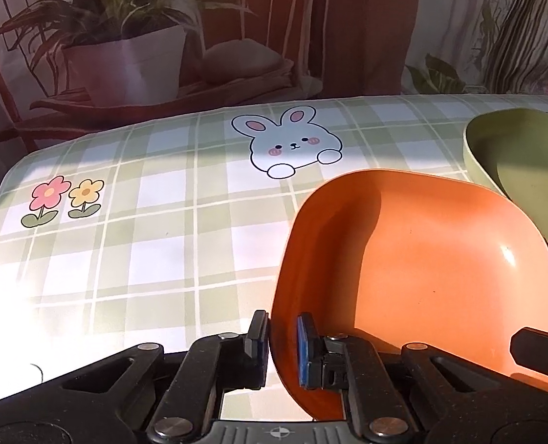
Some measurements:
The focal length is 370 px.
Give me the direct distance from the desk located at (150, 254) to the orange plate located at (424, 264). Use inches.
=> About 6.0 in.
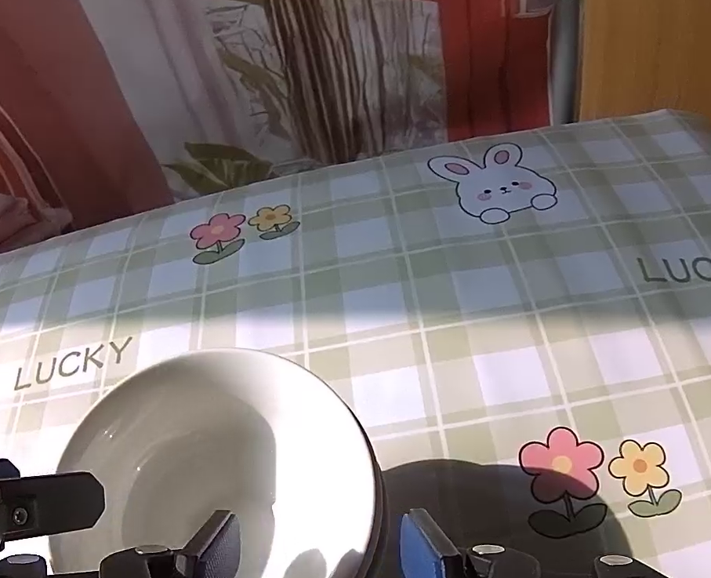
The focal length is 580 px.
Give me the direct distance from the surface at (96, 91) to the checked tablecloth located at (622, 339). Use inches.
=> About 18.6 in.
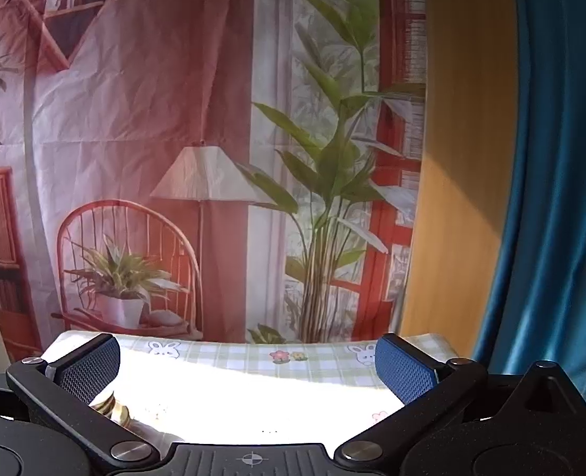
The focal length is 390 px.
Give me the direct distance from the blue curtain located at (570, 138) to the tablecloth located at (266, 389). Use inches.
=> About 29.0 in.
